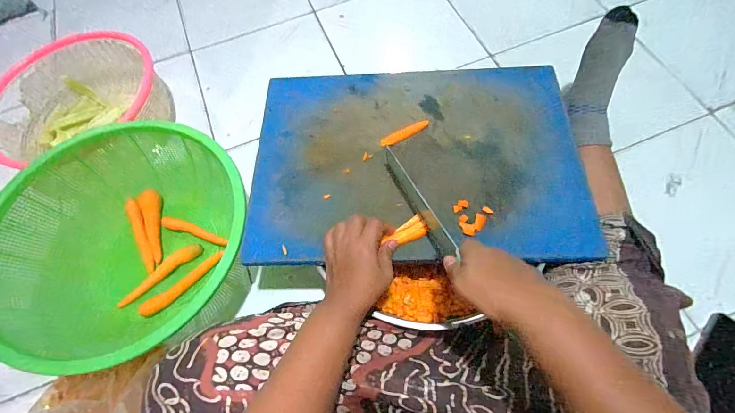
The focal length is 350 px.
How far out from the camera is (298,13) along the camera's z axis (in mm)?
832

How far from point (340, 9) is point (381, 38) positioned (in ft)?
0.423

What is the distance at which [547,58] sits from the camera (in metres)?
0.707

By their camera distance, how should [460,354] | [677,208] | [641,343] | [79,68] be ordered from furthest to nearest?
[79,68] → [677,208] → [460,354] → [641,343]

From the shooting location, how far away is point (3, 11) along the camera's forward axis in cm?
86.3

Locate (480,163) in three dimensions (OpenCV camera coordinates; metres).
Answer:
(0.164, -0.062, 0.500)

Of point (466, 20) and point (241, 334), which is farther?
point (466, 20)

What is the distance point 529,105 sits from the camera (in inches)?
20.73

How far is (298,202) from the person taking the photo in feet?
1.594

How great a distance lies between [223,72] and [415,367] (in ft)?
2.313

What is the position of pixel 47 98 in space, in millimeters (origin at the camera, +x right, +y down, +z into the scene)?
(-657, -223, 711)

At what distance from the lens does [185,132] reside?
0.562 metres

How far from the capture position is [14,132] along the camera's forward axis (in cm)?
68.1

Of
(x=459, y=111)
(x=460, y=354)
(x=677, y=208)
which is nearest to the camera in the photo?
(x=460, y=354)

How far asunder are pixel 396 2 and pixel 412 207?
0.630 metres

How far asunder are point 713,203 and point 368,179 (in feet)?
1.956

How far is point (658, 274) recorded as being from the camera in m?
0.432

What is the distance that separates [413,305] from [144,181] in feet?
1.695

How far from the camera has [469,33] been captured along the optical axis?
0.798m

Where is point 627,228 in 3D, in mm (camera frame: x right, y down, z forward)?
(351, 30, 466)

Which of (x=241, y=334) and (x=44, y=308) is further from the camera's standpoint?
(x=44, y=308)

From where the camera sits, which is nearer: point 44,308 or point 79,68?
point 44,308

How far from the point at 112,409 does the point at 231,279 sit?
0.231m
